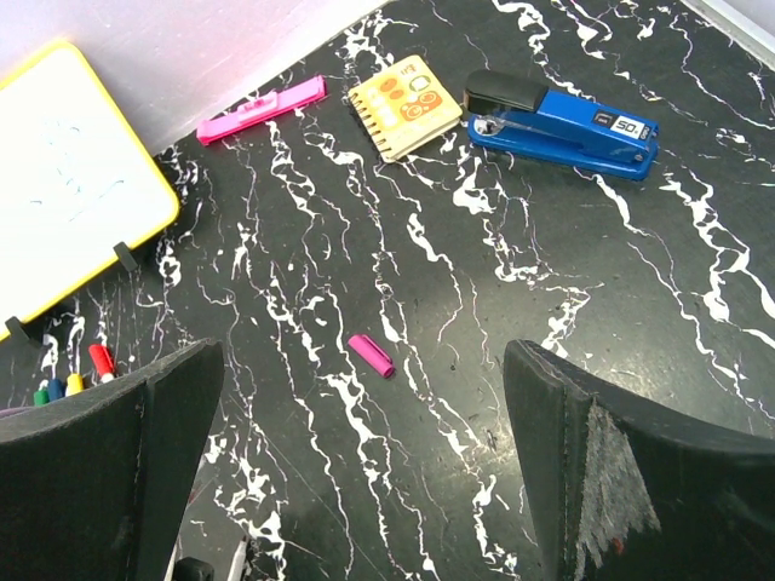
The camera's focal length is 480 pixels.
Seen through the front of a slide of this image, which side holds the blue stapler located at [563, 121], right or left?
Right.
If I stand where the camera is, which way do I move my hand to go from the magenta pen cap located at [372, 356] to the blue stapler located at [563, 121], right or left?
Right.
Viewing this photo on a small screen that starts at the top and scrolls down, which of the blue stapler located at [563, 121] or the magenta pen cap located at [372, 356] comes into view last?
The magenta pen cap.
